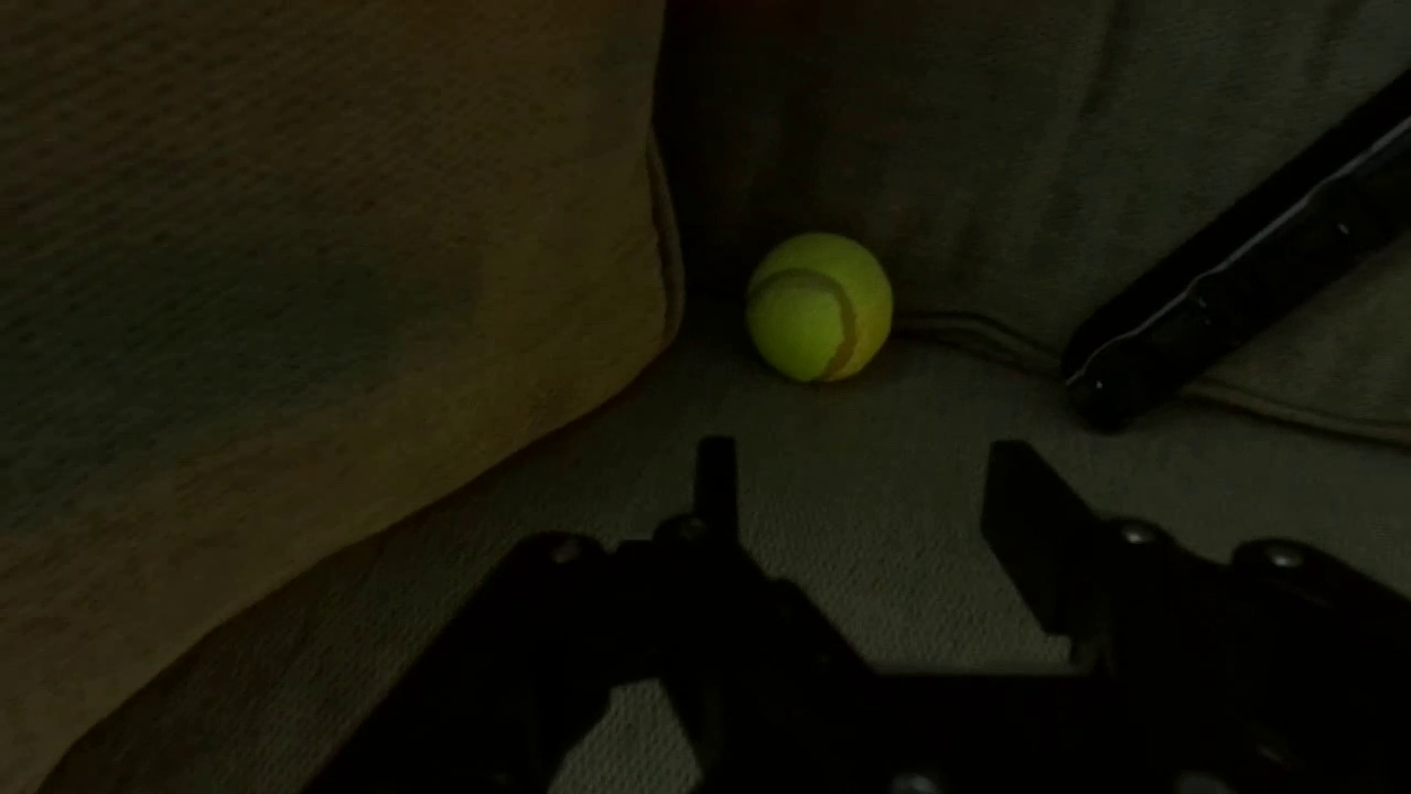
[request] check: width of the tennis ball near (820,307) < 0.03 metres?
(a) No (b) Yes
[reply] (a)
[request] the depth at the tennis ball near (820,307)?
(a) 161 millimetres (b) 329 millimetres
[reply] (b)
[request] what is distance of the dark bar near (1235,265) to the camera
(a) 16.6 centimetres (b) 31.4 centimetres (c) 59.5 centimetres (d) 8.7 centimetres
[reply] (b)
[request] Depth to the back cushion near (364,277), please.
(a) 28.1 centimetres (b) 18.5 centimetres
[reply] (b)
